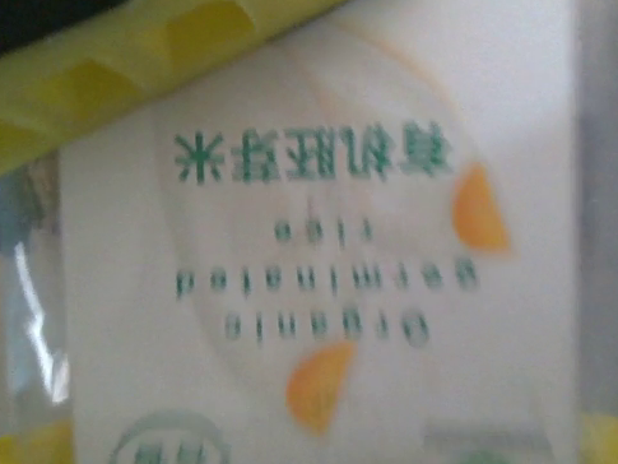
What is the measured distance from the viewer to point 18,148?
0.188ft

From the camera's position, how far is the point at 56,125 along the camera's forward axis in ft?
0.185

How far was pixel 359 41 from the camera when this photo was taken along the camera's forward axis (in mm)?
59

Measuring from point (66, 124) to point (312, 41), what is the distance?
2.9 centimetres

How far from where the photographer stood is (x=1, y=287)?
0.376 m

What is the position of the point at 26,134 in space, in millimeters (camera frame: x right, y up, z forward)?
(-30, 10, 55)

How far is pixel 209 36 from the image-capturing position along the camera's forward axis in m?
0.054

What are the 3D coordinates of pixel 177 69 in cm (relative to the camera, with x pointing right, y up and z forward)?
(-1.4, 1.8, 5.6)

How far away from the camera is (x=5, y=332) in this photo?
1.247 feet

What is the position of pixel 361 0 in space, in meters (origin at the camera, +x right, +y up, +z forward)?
(0.006, 0.028, 0.060)

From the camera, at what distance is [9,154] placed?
5.7 cm

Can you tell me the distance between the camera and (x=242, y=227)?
2.36 inches

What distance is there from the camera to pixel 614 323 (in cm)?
28.2
